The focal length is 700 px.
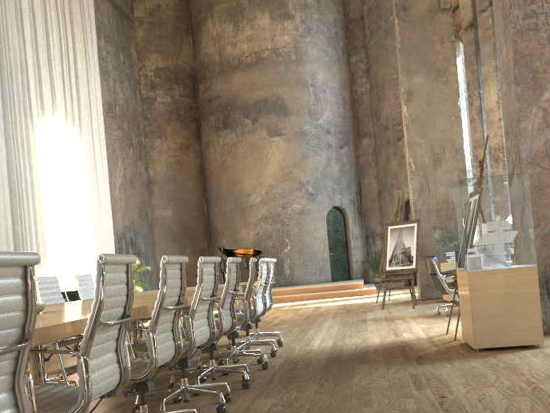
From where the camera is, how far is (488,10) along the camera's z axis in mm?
13410

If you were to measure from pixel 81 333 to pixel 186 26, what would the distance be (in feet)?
70.8

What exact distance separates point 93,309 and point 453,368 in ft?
11.8

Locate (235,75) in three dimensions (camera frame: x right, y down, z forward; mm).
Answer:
(-1202, -3915, 21647)

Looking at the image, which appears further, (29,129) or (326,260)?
(326,260)

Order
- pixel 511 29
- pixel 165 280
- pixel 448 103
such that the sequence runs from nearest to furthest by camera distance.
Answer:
pixel 165 280, pixel 511 29, pixel 448 103

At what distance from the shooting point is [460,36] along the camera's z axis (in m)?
16.9

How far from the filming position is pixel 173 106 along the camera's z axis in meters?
22.5

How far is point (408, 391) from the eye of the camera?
465 cm

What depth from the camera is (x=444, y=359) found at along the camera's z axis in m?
5.94

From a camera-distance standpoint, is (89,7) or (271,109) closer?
(89,7)

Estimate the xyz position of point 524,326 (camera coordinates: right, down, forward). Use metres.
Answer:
(2.19, 1.06, 6.18)

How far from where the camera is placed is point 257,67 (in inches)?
843

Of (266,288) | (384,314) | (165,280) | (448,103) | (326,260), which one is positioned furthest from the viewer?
(326,260)

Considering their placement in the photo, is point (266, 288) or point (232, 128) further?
point (232, 128)

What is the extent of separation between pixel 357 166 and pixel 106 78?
8.24 m

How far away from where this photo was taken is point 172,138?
22.4m

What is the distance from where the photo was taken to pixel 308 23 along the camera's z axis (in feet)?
71.3

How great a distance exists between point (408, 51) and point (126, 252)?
9181mm

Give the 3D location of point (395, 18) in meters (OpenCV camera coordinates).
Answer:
(2.41, -3.75, 14.62)

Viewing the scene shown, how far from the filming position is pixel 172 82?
22623 mm

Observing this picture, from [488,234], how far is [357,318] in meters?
19.3

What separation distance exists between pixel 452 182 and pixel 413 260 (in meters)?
2.51
